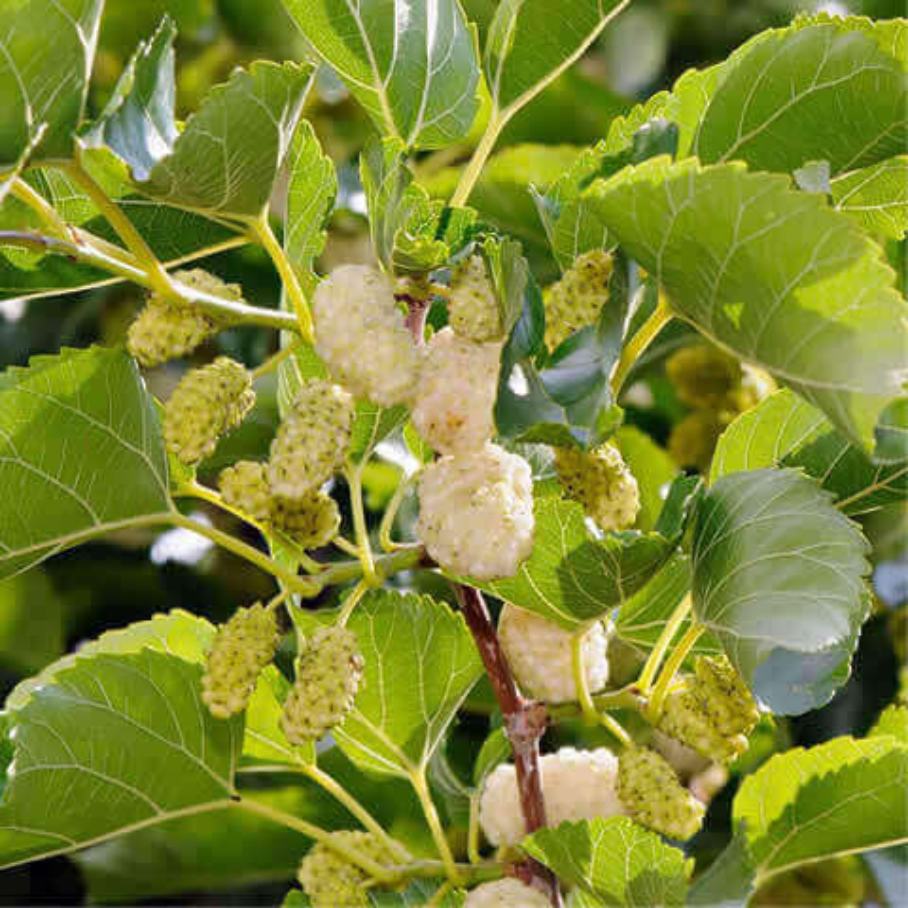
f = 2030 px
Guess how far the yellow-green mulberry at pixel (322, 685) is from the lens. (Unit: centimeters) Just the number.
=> 33.4
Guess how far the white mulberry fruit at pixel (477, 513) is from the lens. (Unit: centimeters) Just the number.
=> 32.5
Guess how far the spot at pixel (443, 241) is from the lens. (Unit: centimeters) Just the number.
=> 33.6
